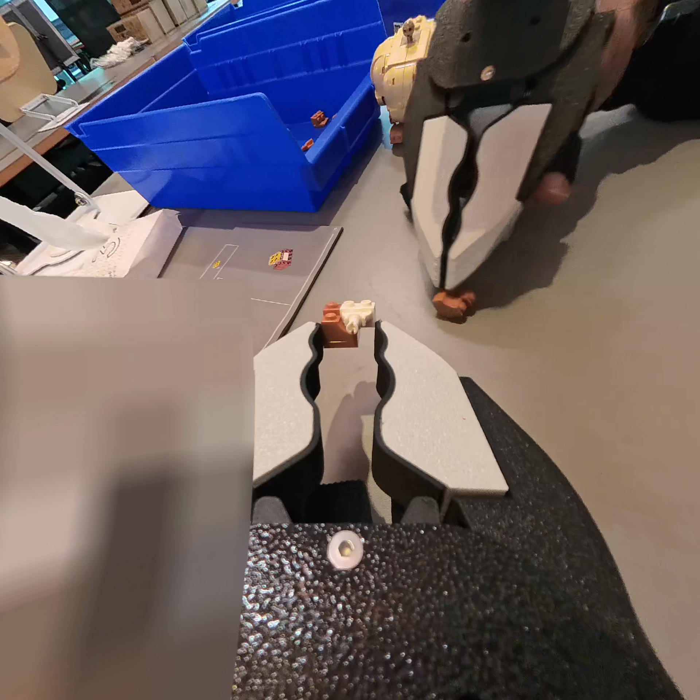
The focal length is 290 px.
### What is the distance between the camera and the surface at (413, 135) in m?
0.172

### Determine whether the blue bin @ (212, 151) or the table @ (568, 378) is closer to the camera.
table

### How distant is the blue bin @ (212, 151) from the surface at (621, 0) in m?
0.286

